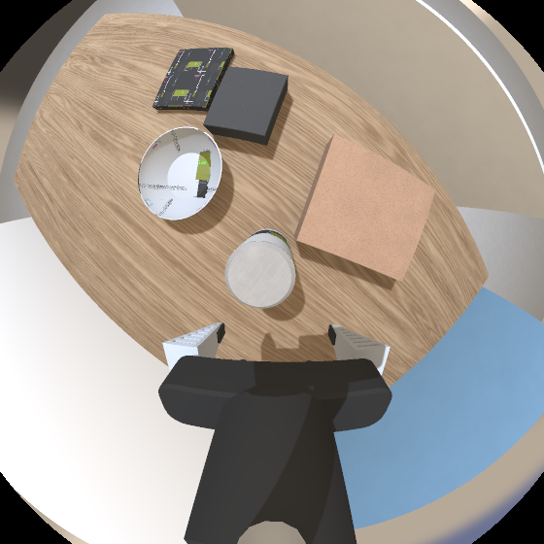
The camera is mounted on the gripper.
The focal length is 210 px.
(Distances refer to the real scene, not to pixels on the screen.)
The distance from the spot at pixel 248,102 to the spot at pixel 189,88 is 0.115 metres.
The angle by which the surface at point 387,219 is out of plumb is 90°.
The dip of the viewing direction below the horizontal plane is 73°.
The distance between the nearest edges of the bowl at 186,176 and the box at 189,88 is 0.049 metres.
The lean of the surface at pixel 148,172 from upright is 32°.
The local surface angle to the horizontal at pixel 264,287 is 0°.
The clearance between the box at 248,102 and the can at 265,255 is 0.121 metres.
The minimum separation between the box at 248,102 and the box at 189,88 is 0.020 metres.
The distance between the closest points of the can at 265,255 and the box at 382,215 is 0.011 metres.
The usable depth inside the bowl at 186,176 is 0.039 metres.
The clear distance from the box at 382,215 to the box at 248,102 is 0.078 metres.
